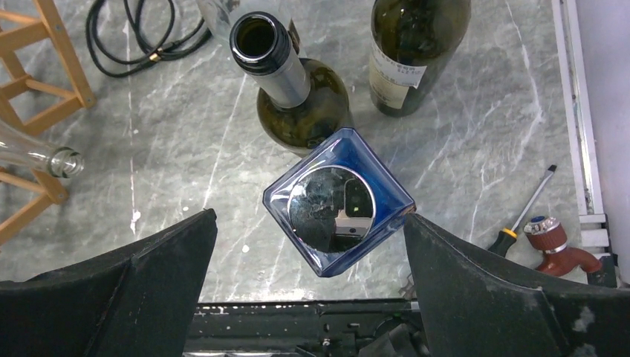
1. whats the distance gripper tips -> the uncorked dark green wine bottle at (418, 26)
Looks like 16.6 centimeters.
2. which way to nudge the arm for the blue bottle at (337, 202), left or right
Easy: right.
